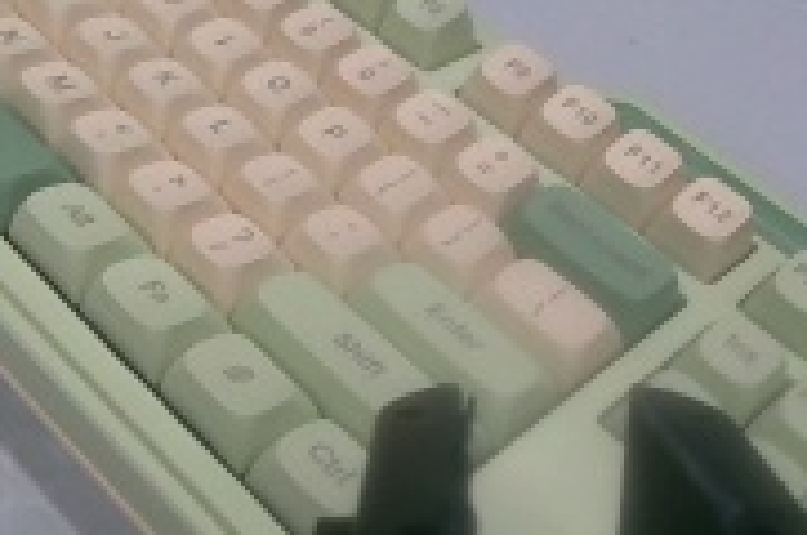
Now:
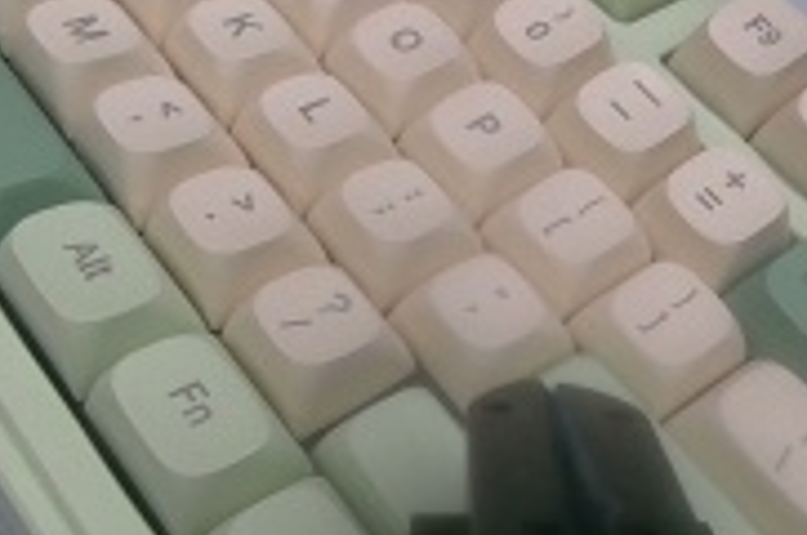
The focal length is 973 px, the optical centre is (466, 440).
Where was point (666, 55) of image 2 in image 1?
[457, 90]
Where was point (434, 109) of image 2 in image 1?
[300, 124]
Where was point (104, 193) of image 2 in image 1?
[82, 181]
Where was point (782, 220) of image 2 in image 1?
[533, 178]
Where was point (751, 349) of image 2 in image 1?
[516, 252]
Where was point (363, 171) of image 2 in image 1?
[255, 159]
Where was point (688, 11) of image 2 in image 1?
[471, 62]
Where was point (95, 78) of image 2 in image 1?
[70, 111]
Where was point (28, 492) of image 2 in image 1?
[49, 357]
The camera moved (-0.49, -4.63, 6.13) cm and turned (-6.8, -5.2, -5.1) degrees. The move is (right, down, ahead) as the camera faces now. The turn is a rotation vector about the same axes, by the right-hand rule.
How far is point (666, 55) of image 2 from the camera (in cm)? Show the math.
In image 1: (457, 90)
Lens distortion: small
With the camera's turn undone = (457, 90) rotated by (6.8, 5.2, 5.1) degrees = (586, -44)
Disparity in y = -44 - 55 = -99 px
Pixels from centre = -44 - 440 = -484 px
Depth = (focal length * move down - pixels from centre * move ahead) / disparity = (973 * (-4.63) - (-484) * 6.13) / (-99) = (-4504.99 - (-2966.92)) / (-99) = -1538.07 / (-99) = 15.5 cm
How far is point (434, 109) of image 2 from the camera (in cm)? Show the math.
In image 1: (300, 124)
Lens distortion: small
With the camera's turn undone = (300, 124) rotated by (6.8, 5.2, 5.1) degrees = (419, -16)
Disparity in y = -16 - 109 = -125 px
Pixels from centre = -16 - 440 = -456 px
Depth = (focal length * move down - pixels from centre * move ahead) / disparity = (973 * (-4.63) - (-456) * 6.13) / (-125) = (-4504.99 - (-2795.28)) / (-125) = -1709.71 / (-125) = 13.7 cm
